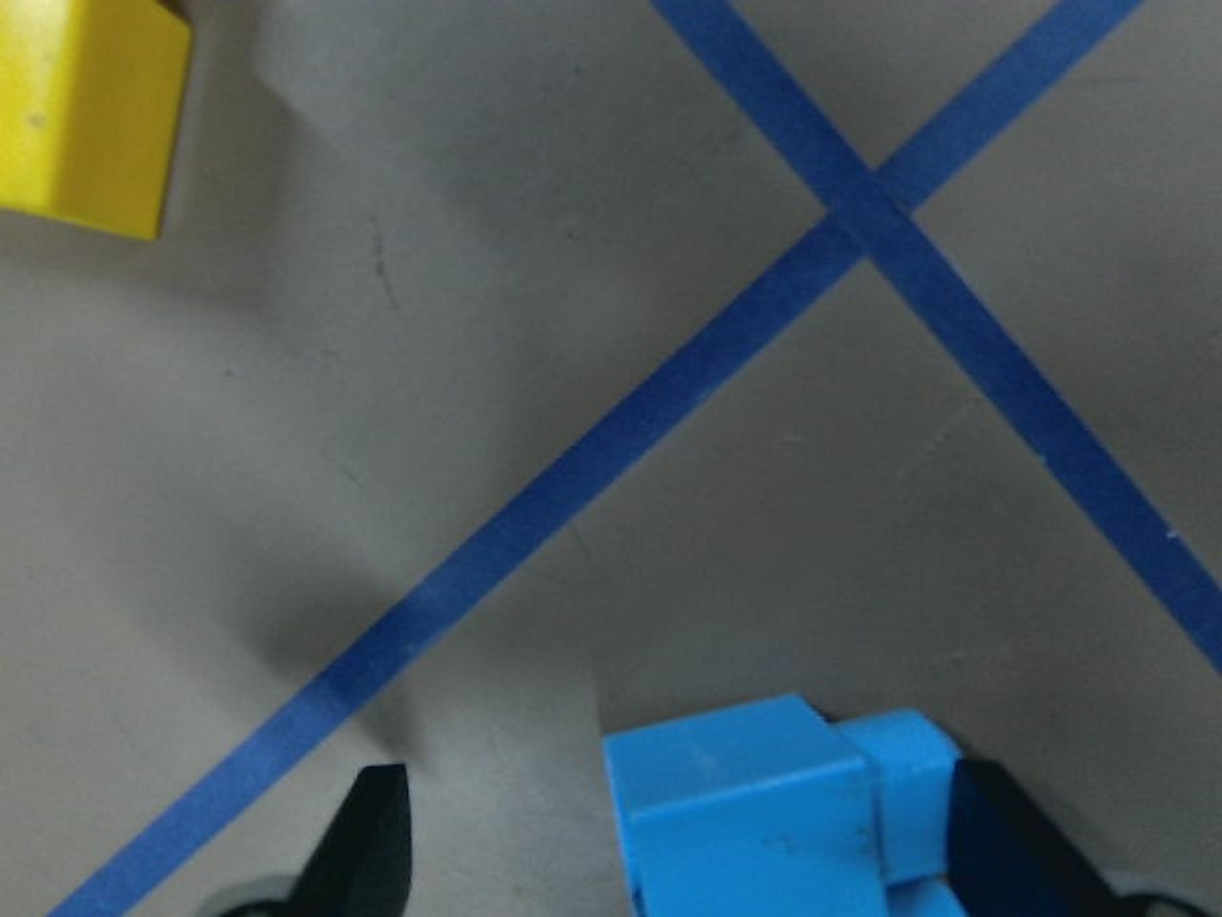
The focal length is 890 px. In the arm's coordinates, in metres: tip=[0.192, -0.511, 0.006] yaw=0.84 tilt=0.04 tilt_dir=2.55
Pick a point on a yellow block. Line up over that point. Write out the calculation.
Yellow block: pixel (90, 67)
Where the gripper would land: (684, 779)
Gap right in the picture ≈ -0.085 m
Gap up in the picture ≈ 0.119 m
Picture right, in the arm's axes = (cos(yaw), sin(yaw)) = (cos(0.84), sin(0.84)) = (0.667, 0.745)
Picture up, in the arm's axes = (-sin(yaw), cos(yaw)) = (-0.745, 0.667)
Move = gap right · picture right + gap up · picture up = -0.085 · (0.667, 0.745) + 0.119 · (-0.745, 0.667) = (-0.145, 0.016) m
Goal = tip + move = (0.192, -0.511) + (-0.145, 0.016) = (0.047, -0.495) m
Distance to move = √((-0.145)² + 0.016²) = 0.146 m
Lined up before moving (within 0.02 m)? 0.146 ≥ 0.02, so no
